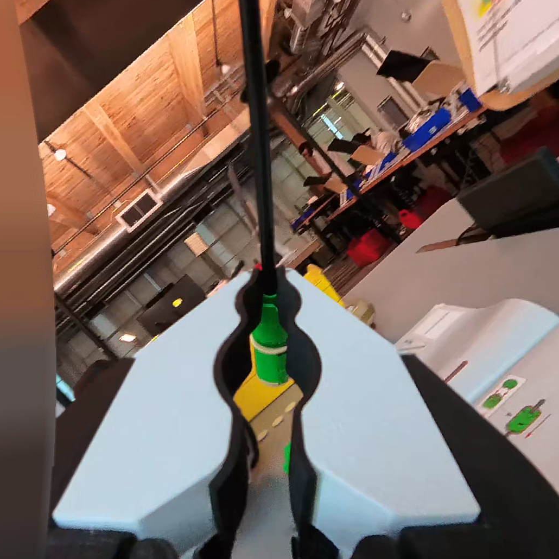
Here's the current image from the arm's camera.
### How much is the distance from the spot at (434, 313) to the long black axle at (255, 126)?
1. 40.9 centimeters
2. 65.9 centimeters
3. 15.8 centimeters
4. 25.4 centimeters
1

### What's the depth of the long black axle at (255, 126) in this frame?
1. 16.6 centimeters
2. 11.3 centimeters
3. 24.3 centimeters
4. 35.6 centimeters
2

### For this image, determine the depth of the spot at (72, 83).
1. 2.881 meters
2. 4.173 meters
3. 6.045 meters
1

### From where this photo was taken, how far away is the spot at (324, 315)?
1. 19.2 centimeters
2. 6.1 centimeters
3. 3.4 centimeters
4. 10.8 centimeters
4

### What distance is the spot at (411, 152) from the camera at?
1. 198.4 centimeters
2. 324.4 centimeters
2

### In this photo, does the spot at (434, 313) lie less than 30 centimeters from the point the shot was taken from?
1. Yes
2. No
2

